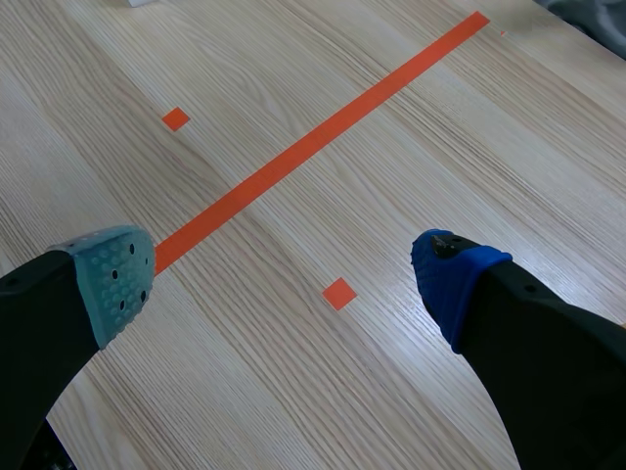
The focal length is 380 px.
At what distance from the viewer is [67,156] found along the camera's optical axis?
13.12 inches

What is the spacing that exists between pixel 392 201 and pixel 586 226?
0.555 ft

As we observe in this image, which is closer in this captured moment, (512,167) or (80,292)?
(80,292)

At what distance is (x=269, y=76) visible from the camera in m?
0.374

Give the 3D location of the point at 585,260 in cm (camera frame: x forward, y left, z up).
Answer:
(31.5, -22.2, -2.3)

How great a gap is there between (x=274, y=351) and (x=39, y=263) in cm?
21.2

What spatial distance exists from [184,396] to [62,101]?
0.962ft

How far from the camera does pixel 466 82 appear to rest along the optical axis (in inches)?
14.98

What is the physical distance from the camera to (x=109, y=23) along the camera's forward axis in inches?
15.45

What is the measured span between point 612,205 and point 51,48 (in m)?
0.554

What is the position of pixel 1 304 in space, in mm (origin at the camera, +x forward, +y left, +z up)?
(73, 61, -14)

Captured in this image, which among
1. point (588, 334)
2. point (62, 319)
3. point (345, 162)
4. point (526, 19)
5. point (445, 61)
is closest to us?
point (588, 334)

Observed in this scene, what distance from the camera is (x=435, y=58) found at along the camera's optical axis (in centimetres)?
39.1

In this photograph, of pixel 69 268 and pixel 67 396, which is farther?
pixel 67 396

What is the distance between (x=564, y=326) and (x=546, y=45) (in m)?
0.446

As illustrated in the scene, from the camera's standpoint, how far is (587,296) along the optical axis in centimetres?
30.3

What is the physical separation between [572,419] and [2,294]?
0.110 metres

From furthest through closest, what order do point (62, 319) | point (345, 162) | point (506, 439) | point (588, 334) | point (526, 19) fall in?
point (526, 19) → point (345, 162) → point (506, 439) → point (62, 319) → point (588, 334)

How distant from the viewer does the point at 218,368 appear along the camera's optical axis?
27.4cm

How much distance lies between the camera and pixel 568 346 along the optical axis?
0.218 ft

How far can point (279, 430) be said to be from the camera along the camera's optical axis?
0.856ft

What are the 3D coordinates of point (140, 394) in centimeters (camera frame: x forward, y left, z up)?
(26.6, 12.5, -11.3)

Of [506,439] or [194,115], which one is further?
[194,115]
